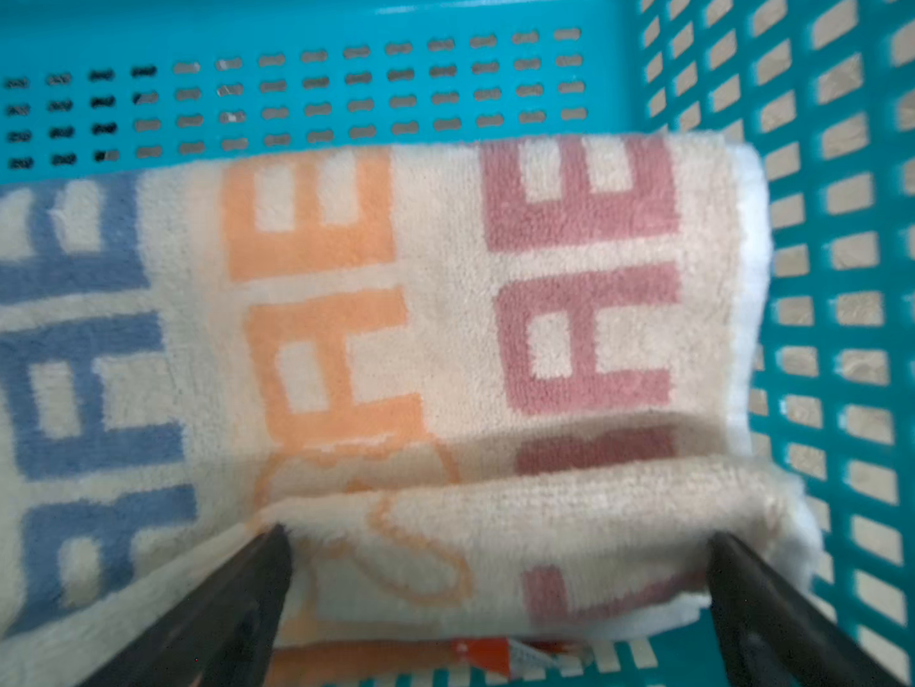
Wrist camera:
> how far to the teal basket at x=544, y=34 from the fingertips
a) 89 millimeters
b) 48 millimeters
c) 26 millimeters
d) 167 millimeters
d
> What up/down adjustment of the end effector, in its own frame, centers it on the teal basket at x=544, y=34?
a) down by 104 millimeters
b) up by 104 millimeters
b
